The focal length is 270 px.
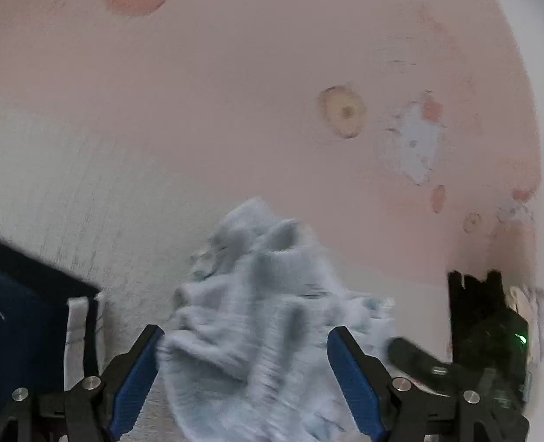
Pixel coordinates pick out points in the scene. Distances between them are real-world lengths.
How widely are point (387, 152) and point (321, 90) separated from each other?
0.486 ft

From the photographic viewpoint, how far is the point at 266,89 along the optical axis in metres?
0.26

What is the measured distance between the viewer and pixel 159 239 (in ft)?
0.51

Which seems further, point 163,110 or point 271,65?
point 271,65

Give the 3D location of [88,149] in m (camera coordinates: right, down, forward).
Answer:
(-0.118, -0.051, 0.142)

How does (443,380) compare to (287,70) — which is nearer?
(443,380)

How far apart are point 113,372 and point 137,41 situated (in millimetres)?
261

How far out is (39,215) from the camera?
0.11m

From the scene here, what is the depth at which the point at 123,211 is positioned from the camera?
14.6 cm

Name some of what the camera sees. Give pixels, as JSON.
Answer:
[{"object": "small pale blue-white garment", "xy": [262, 343]}]

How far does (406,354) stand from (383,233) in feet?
0.71

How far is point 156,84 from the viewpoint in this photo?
192mm

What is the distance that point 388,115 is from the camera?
350 millimetres

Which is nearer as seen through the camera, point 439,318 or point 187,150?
point 187,150

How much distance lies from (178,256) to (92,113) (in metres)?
0.12

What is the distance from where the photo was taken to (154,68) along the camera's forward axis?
193mm

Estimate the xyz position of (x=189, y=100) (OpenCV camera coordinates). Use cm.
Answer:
(-6.8, -10.6, 20.8)

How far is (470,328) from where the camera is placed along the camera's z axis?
0.39 meters
